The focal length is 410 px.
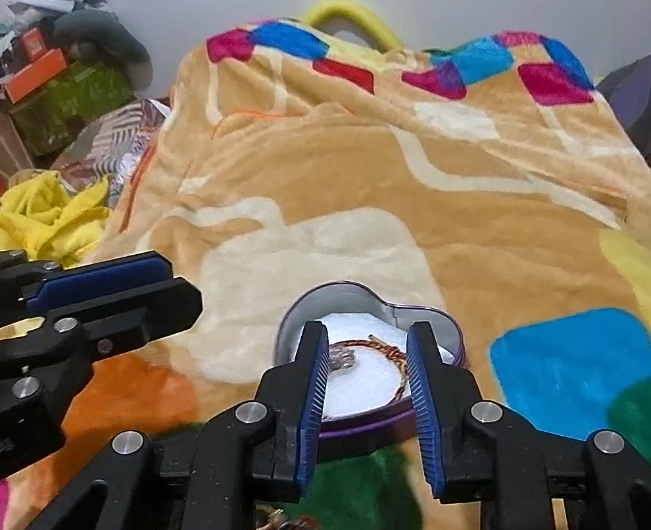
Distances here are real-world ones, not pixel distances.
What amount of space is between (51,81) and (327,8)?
1110 mm

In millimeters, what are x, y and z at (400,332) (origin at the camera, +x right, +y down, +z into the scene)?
(42, 38, 224)

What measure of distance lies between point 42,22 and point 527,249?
5.875 feet

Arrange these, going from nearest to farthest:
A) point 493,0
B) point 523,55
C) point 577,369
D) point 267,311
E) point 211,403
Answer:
1. point 577,369
2. point 211,403
3. point 267,311
4. point 523,55
5. point 493,0

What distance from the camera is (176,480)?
6.7cm

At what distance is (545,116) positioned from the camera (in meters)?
0.51

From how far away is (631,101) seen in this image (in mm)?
947

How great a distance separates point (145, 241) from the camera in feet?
1.13

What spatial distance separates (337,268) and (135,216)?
0.41 metres

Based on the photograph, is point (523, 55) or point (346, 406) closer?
point (346, 406)

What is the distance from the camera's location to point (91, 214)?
0.58 metres

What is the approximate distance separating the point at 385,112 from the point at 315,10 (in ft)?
3.29

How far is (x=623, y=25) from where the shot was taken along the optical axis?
0.96 meters

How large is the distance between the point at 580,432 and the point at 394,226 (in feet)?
0.64

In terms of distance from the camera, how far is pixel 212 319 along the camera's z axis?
28.1 cm

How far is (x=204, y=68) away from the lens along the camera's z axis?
0.63m

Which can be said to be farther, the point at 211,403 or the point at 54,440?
the point at 211,403

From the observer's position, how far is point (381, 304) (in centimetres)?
23.1

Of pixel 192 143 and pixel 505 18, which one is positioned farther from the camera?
pixel 505 18

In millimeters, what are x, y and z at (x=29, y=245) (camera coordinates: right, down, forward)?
(-509, -21, 560)

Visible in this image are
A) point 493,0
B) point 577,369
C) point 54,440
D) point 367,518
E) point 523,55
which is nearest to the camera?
point 54,440

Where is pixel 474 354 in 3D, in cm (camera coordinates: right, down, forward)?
(8.4, 5.2, 21.8)

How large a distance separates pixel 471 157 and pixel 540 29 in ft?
3.95
